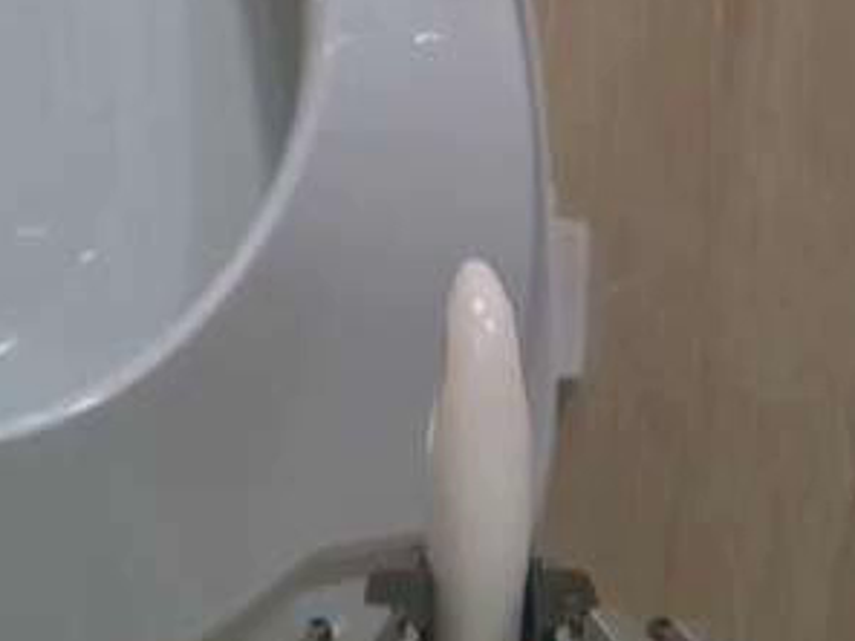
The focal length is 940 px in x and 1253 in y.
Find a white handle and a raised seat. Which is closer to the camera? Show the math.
White handle: at (475, 437), depth: about 18.5 cm
Raised seat: at (391, 177), depth: about 28.2 cm
Comparison: 18.5 < 28.2
Closer to the camera: white handle
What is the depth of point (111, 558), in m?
0.22
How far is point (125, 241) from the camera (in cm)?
31.3
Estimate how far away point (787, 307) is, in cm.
59.4
